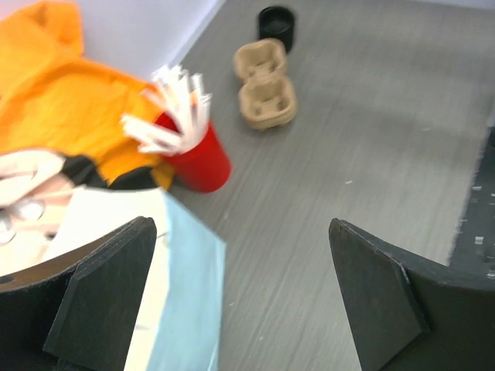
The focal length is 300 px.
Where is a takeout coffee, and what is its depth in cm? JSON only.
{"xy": [276, 22], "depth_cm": 69.9}
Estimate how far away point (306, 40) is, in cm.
74.0
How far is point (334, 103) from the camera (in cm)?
64.8
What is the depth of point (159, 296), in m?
0.277
